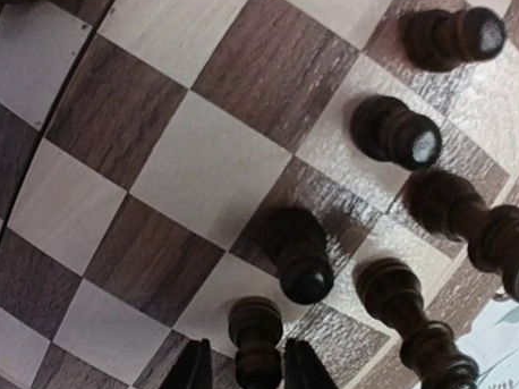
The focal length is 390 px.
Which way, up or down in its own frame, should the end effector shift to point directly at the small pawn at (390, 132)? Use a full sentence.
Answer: In the gripper frame, the vertical direction toward the small pawn at (390, 132) is up.
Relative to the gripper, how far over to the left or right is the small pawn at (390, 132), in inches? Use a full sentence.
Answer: The lateral shift required before the jaws line up with the small pawn at (390, 132) is 1.1 inches to the right.
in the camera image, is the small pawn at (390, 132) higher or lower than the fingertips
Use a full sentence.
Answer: In the camera image, the small pawn at (390, 132) appears higher than the fingertips.
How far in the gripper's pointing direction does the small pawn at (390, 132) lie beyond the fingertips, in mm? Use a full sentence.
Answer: Depth-wise, along the approach, the small pawn at (390, 132) lies in front of the fingers by 6 millimetres.
